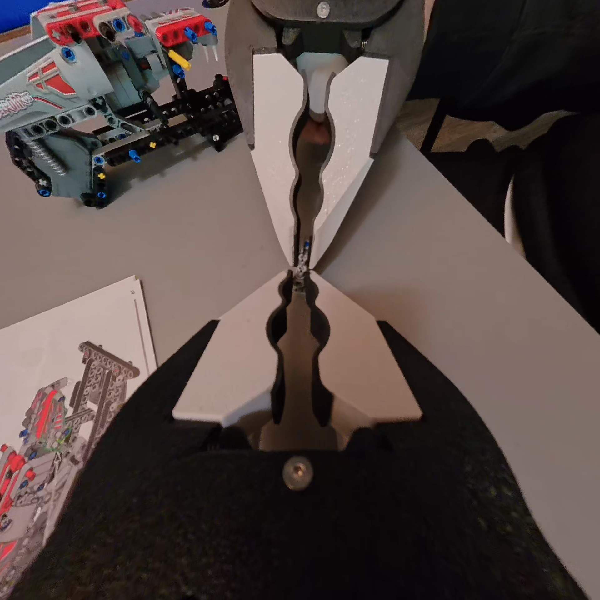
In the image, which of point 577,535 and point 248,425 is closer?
point 248,425

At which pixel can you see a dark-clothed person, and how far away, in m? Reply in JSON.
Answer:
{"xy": [519, 65], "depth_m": 0.195}

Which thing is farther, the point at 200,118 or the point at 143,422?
the point at 200,118

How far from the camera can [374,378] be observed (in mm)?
74

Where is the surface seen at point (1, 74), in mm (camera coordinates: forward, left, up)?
(152, 180, 137)

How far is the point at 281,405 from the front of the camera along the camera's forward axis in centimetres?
13.8

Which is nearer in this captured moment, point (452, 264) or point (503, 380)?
point (503, 380)

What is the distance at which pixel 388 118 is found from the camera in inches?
4.75

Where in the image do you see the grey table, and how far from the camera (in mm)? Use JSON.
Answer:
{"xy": [182, 233], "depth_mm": 195}

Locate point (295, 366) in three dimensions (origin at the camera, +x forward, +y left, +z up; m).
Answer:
(0.153, 0.003, -0.040)

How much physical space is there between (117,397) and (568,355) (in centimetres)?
26.6

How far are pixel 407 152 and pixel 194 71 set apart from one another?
0.248m

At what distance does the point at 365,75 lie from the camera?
0.117 m

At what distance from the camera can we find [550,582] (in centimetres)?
4.0

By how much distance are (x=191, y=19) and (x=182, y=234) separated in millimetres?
145

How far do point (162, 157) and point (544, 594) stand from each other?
0.304m

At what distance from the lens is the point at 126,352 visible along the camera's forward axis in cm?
16.3

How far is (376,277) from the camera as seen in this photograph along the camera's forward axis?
17.0 centimetres

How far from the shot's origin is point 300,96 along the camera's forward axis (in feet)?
0.401
